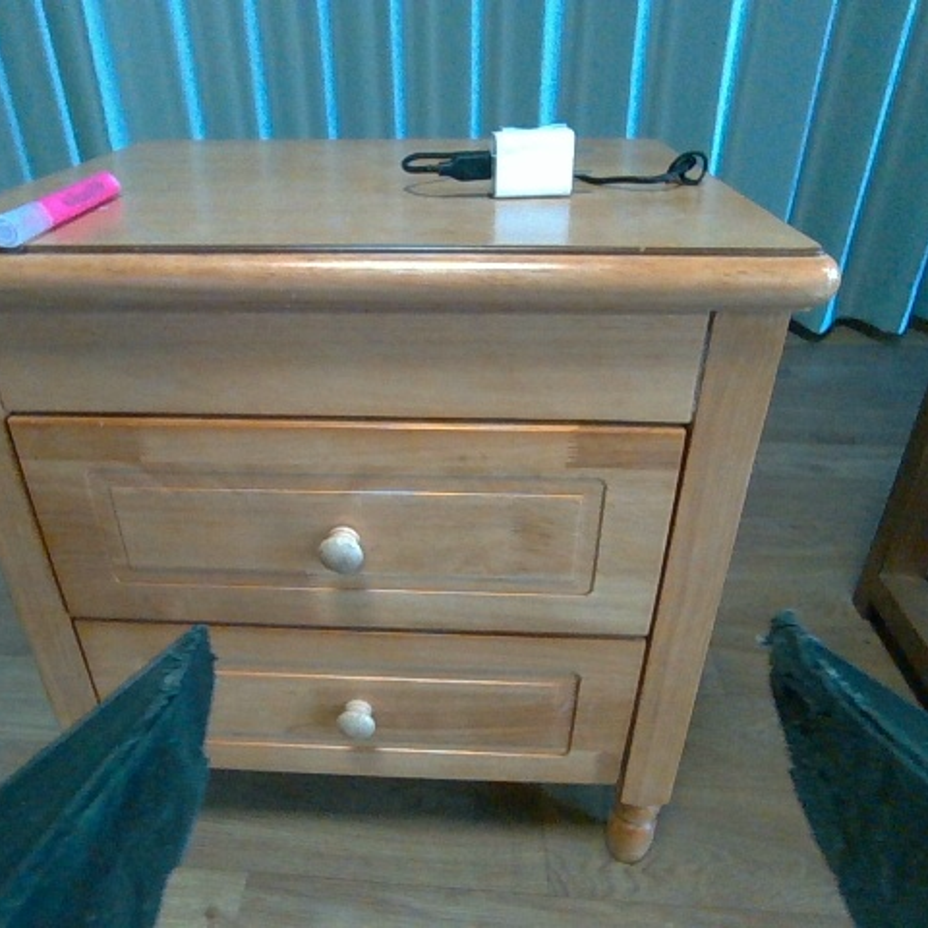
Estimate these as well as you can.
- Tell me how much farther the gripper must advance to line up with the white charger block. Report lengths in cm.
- 41.1 cm.
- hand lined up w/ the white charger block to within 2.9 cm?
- Nope.
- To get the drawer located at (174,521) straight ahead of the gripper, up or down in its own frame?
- Down.
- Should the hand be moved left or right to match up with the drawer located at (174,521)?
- Left.
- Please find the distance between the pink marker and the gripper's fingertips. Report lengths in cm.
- 37.4 cm.
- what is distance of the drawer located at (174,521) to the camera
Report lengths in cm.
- 44.9 cm.
